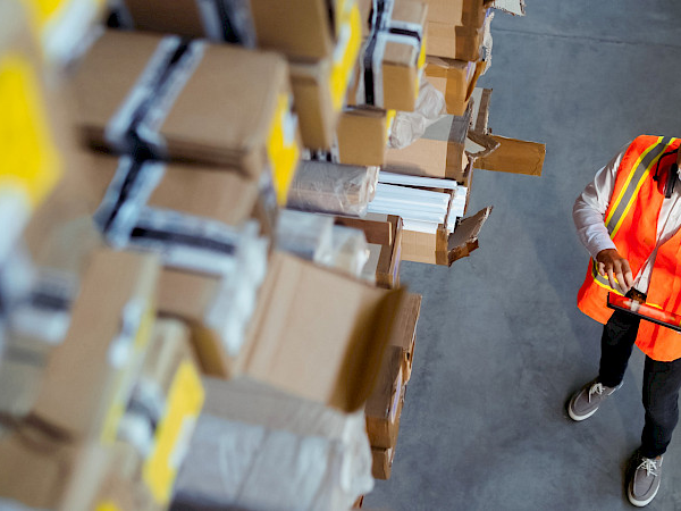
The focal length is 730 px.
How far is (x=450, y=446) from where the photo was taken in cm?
369

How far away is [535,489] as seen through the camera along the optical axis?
3.53 m

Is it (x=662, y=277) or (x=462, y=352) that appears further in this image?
(x=462, y=352)

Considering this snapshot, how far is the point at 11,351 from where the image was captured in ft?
3.24

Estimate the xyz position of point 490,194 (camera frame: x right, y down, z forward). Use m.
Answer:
(0.98, -0.40, 4.70)

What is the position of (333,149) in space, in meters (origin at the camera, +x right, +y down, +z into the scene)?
(-0.02, -0.32, 2.20)

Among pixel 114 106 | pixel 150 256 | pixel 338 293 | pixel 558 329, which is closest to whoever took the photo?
pixel 150 256

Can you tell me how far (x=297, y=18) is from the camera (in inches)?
55.7

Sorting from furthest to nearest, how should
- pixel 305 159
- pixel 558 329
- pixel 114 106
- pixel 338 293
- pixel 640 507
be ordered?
pixel 558 329 → pixel 640 507 → pixel 305 159 → pixel 338 293 → pixel 114 106

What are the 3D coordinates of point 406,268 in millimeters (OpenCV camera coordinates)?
(407, 80, 4424)

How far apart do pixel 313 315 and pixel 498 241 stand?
2.96 metres

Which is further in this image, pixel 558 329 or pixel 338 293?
pixel 558 329

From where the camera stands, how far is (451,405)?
3.82 metres

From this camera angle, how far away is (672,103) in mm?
5071

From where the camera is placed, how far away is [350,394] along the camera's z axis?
1732mm

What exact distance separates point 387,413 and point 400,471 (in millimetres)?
1251

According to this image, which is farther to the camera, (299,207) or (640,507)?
(640,507)

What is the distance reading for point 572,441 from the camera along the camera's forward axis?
3673 millimetres

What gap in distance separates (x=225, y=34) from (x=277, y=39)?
110 mm

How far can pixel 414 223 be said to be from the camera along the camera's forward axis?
143 inches

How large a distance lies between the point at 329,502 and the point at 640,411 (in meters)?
2.61

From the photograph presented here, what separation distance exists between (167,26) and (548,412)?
2.99 meters

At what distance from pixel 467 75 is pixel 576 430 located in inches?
74.8
